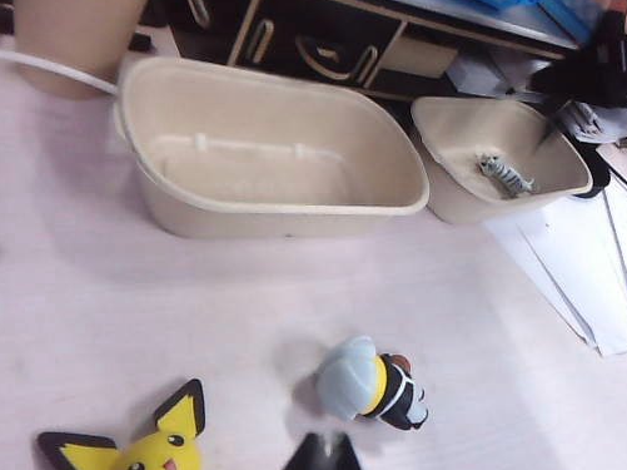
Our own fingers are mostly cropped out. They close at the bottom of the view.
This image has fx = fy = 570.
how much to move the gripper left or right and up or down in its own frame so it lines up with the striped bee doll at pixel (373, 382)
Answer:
0.002m right; 0.118m down
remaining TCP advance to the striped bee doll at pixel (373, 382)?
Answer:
approximately 0.136m
